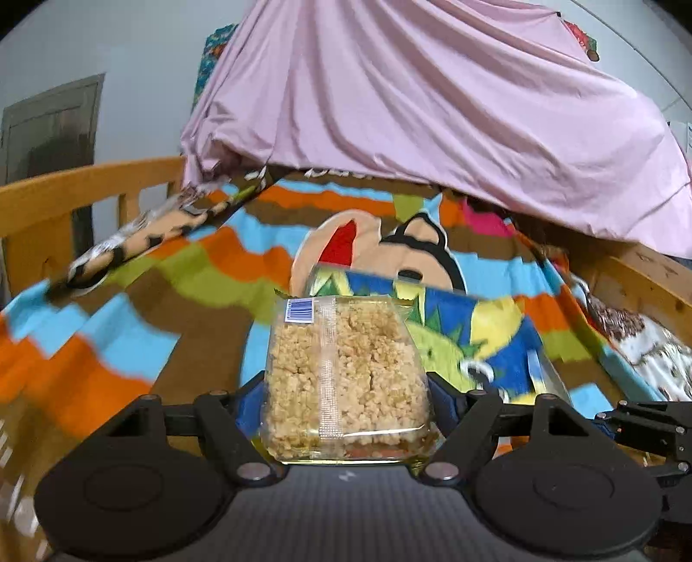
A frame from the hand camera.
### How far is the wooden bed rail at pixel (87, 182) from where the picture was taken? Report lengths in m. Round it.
about 0.31 metres

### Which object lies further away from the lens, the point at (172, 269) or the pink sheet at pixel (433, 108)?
the pink sheet at pixel (433, 108)

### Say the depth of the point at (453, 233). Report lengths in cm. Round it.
about 59 centimetres

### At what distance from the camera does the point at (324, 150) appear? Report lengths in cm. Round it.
about 70 centimetres

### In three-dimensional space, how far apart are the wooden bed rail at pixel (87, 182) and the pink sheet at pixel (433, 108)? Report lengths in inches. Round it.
about 29 inches

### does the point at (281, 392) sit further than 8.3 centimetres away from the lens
yes

